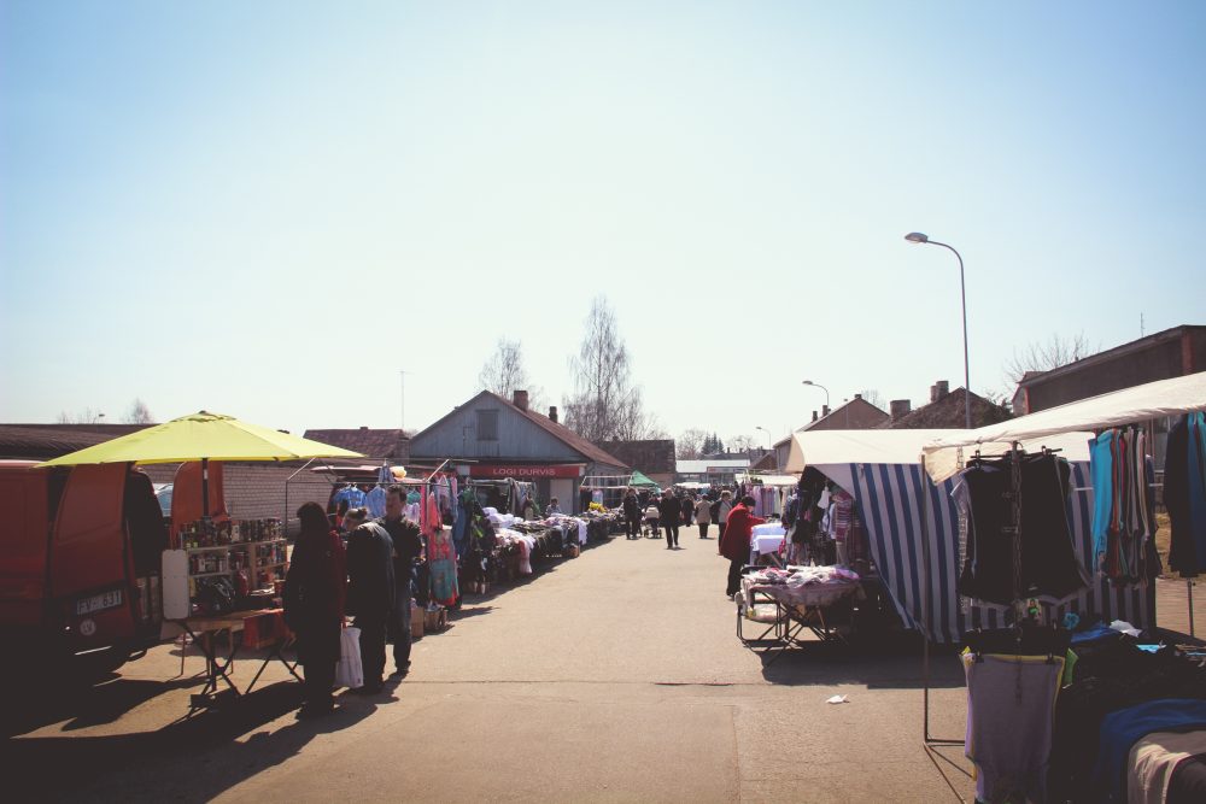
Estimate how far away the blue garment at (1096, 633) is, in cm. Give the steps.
Endpoints: (1070, 639), (1126, 626)
Physical size ~ 41.3 cm
Size in the image = sqrt((1126 - 1070)**2 + (639 - 626)**2) = 57 px
Focal length ~ 860 px
Distance from the camera = focal length * physical size / size in the image = 860 * 41.3 / 57 = 623.1 cm
